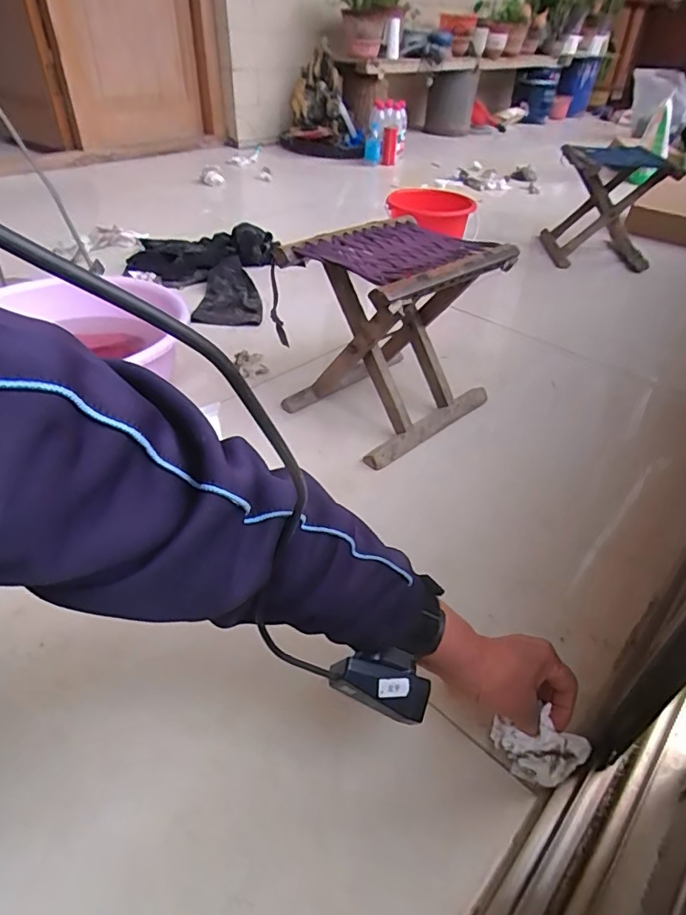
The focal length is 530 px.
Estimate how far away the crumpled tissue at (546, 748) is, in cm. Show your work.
Endpoints: (495, 717), (566, 780)
Actual span ≈ 8.1 cm
Apparent span = √((566 − 495)² + (780 − 717)²) = 95 px
Depth = focal length × actual span / apparent span = 530 × 8.1 / 95 = 45.2 cm
